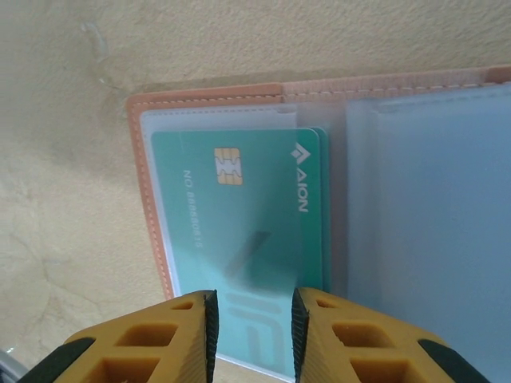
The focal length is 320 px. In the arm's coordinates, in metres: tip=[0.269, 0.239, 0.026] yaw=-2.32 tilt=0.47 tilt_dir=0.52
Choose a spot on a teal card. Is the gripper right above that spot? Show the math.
Teal card: at (239, 231)
Spot straight below the gripper: (267, 288)
Error right in the picture ≈ -0.009 m
Error up in the picture ≈ 0.019 m
Picture right, in the arm's axes = (cos(yaw), sin(yaw)) = (cos(-2.32), sin(-2.32)) = (-0.681, -0.732)
Picture up, in the arm's axes = (-sin(yaw), cos(yaw)) = (0.732, -0.681)
Move = error right × picture right + error up × picture up = -0.009 × (-0.681, -0.732) + 0.019 × (0.732, -0.681) = (0.020, -0.006) m
New position = tip + move = (0.269, 0.239) + (0.020, -0.006) = (0.289, 0.233) m
Distance to move = √(0.020² + (-0.006)²) = 0.021 m
Lined up (within 0.02 m)? 0.021 ≥ 0.02, so no
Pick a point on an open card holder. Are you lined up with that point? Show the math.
Open card holder: at (148, 199)
Spot straight below the gripper: (267, 288)
Error right in the picture ≈ -0.057 m
Error up in the picture ≈ 0.018 m
Picture right, in the arm's axes = (cos(yaw), sin(yaw)) = (cos(-2.32), sin(-2.32)) = (-0.681, -0.732)
Picture up, in the arm's axes = (-sin(yaw), cos(yaw)) = (0.732, -0.681)
Move = error right × picture right + error up × picture up = -0.057 × (-0.681, -0.732) + 0.018 × (0.732, -0.681) = (0.052, 0.029) m
New position = tip + move = (0.269, 0.239) + (0.052, 0.029) = (0.321, 0.268) m
Distance to move = √(0.052² + 0.029²) = 0.060 m
Lined up (within 0.02 m)? 0.060 ≥ 0.02, so no
